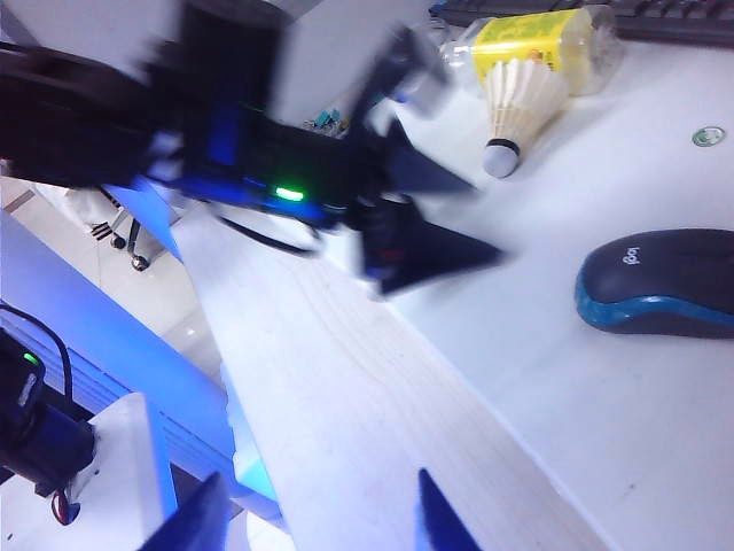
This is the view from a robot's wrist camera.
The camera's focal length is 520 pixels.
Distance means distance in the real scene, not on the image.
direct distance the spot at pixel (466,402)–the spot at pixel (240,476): 49 cm.
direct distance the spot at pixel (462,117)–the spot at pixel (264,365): 30 cm.
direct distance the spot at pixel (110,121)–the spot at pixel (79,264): 312 cm.
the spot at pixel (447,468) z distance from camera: 34 cm.
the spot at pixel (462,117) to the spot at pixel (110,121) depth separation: 24 cm.
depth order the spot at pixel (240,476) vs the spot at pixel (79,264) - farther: The spot at pixel (79,264).
